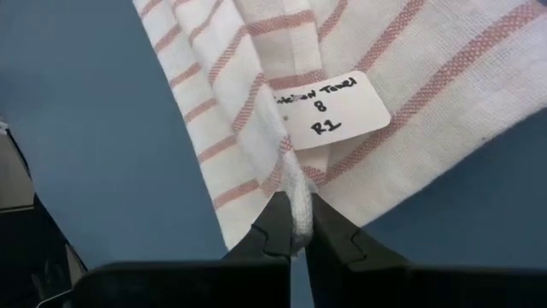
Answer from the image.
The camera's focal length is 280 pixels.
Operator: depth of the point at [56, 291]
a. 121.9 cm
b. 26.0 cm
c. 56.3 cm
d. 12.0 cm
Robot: b
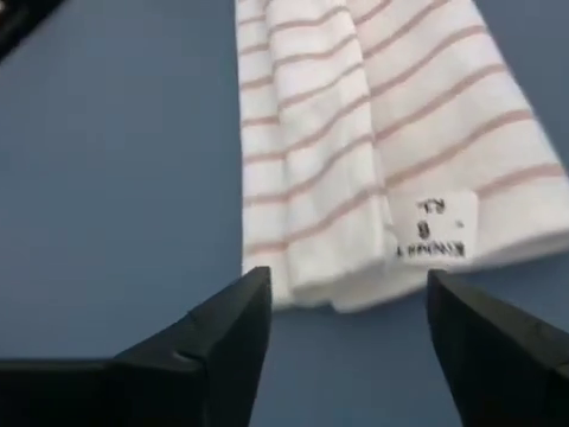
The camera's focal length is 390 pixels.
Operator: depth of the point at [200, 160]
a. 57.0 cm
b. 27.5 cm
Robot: b
